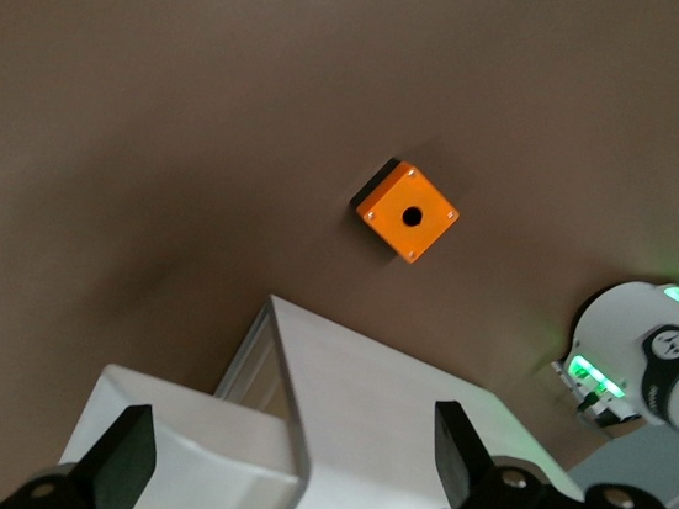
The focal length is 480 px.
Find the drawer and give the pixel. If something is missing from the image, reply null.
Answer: (x=178, y=445)
